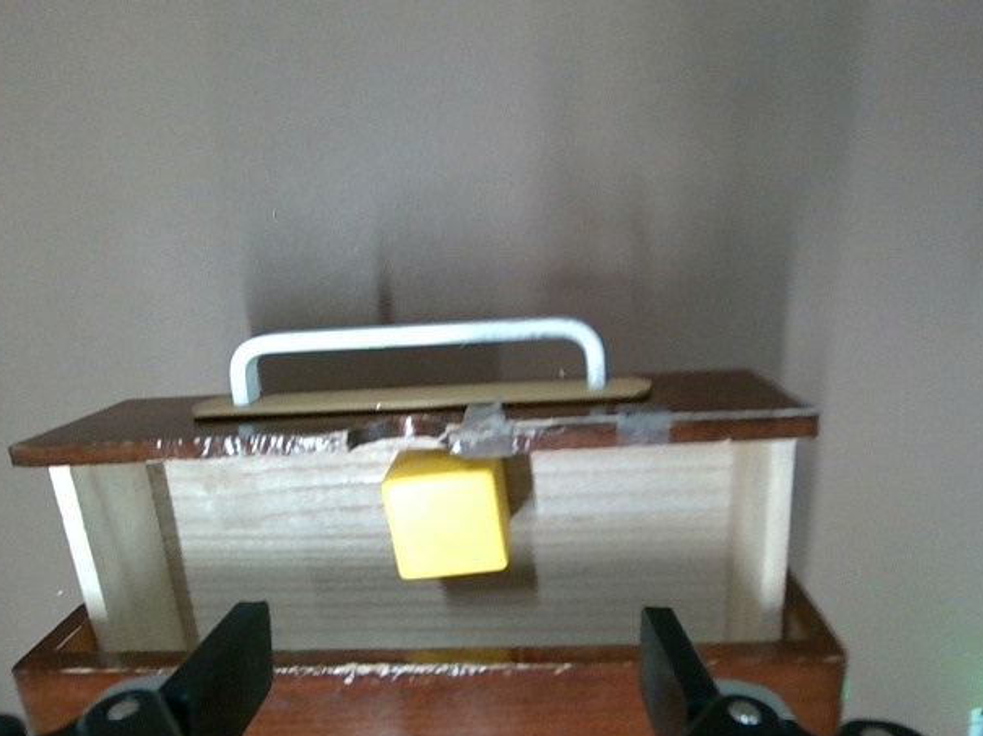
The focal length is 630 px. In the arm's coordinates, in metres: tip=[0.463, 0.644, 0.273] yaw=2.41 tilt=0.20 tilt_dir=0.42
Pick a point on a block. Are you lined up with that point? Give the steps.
Block: pixel (446, 514)
Going straight down, the gripper lands at: (496, 453)
Error right in the image ≈ -0.022 m
Error up in the image ≈ -0.025 m
Image right, in the arm's axes = (cos(yaw), sin(yaw)) = (cos(2.41), sin(2.41)) = (-0.744, 0.668)
Image up, in the arm's axes = (-sin(yaw), cos(yaw)) = (-0.668, -0.744)
Move = error right * image right + error up * image up = -0.022 * (-0.744, 0.668) + (-0.025) * (-0.668, -0.744) = (0.033, 0.004) m
Target = tip + move = (0.463, 0.644) + (0.033, 0.004) = (0.496, 0.648) m
Length of the move = sqrt(0.033^2 + 0.004^2) = 0.033 m
Lined up (within 0.02 m)? 0.033 >= 0.02, so no
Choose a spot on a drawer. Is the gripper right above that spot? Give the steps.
Drawer: pixel (629, 536)
Going straight down, the gripper lands at: (496, 453)
Error right in the image ≈ 0.065 m
Error up in the image ≈ -0.064 m
Image right, in the arm's axes = (cos(yaw), sin(yaw)) = (cos(2.41), sin(2.41)) = (-0.744, 0.668)
Image up, in the arm's axes = (-sin(yaw), cos(yaw)) = (-0.668, -0.744)
Move = error right * image right + error up * image up = 0.065 * (-0.744, 0.668) + (-0.064) * (-0.668, -0.744) = (-0.006, 0.091) m
Target = tip + move = (0.463, 0.644) + (-0.006, 0.091) = (0.457, 0.735) m
Length of the move = sqrt((-0.006)^2 + 0.091^2) = 0.091 m
Lined up (within 0.02 m)? 0.091 >= 0.02, so no
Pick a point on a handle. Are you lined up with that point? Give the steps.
Handle: pixel (416, 337)
Going straight down, the gripper lands at: (496, 453)
Error right in the image ≈ -0.035 m
Error up in the image ≈ 0.049 m
Image right, in the arm's axes = (cos(yaw), sin(yaw)) = (cos(2.41), sin(2.41)) = (-0.744, 0.668)
Image up, in the arm's axes = (-sin(yaw), cos(yaw)) = (-0.668, -0.744)
Move = error right * image right + error up * image up = -0.035 * (-0.744, 0.668) + 0.049 * (-0.668, -0.744) = (-0.007, -0.060) m
Target = tip + move = (0.463, 0.644) + (-0.007, -0.060) = (0.456, 0.584) m
Length of the move = sqrt((-0.007)^2 + (-0.060)^2) = 0.060 m
Lined up (within 0.02 m)? 0.060 >= 0.02, so no
